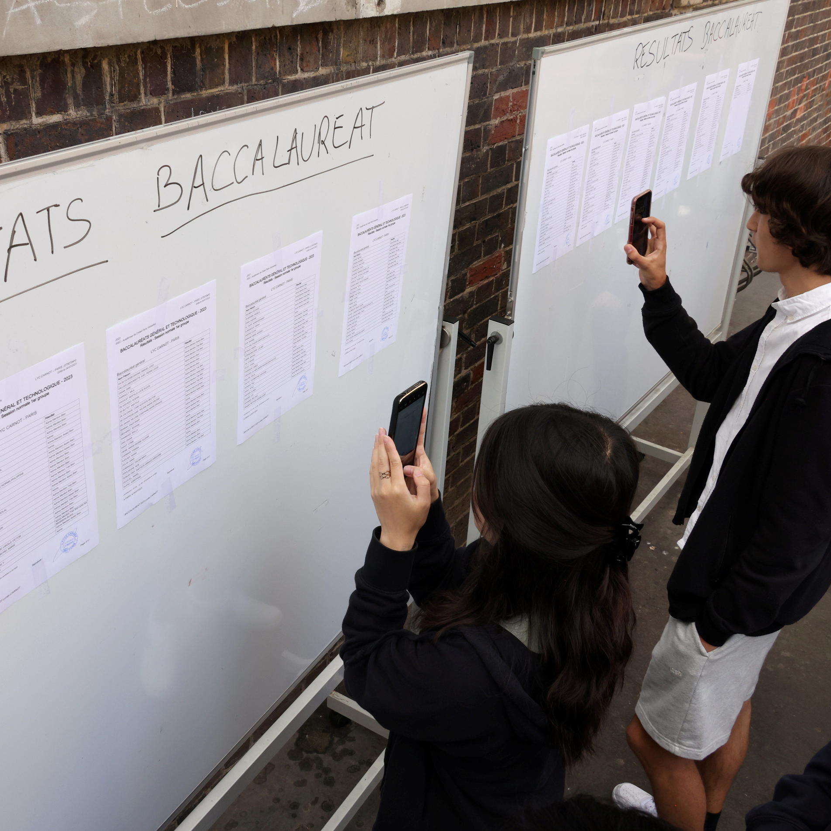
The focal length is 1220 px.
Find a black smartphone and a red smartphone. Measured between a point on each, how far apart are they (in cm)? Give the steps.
Black smartphone: pixel (407, 419), depth ≈ 185.6 cm
Red smartphone: pixel (637, 223), depth ≈ 253.1 cm
Offset in the image plane ≈ 68.2 cm
Depth offset = 253.1 - 185.6 = 67.5 cm
Straight-line distance = √(offset in the image plane² + depth offset²) = √(68.2² + 67.5²) = 96.0 cm
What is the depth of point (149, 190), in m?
1.514
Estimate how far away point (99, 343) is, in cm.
151.3
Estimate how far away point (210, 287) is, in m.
1.655
